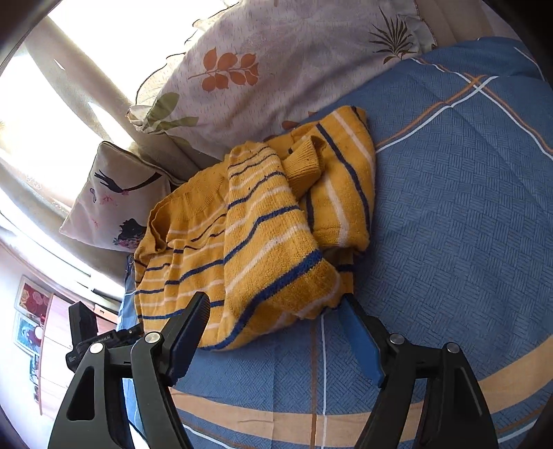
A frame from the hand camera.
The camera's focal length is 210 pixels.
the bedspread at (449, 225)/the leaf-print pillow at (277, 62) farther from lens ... the leaf-print pillow
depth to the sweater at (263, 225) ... 0.124 meters
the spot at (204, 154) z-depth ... 0.401 meters
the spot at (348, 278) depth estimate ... 0.132 meters
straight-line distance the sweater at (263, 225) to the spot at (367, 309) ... 0.084 meters
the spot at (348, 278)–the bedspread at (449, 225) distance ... 0.078 meters
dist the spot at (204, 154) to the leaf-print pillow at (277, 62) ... 0.255 meters
